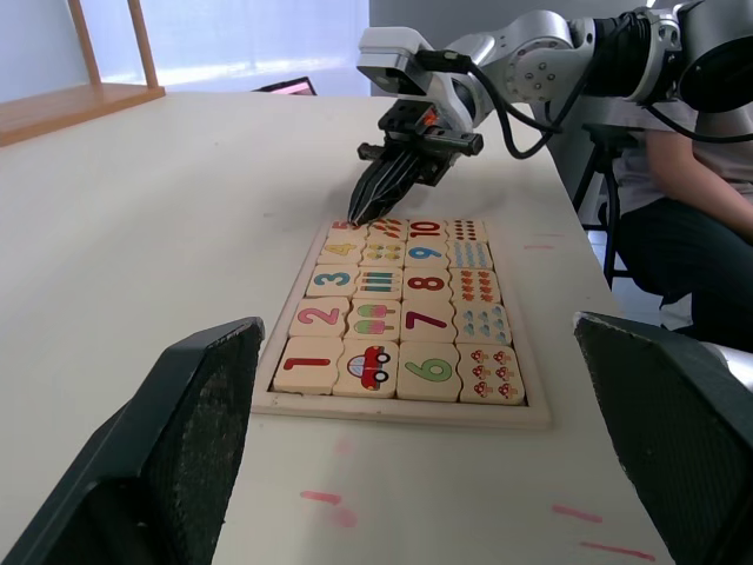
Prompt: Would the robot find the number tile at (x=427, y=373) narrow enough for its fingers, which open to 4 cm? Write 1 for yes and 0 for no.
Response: 1

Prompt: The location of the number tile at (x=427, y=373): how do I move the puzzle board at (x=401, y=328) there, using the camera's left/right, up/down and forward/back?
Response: right 1.0 cm, down 1.8 cm and back 2.7 cm

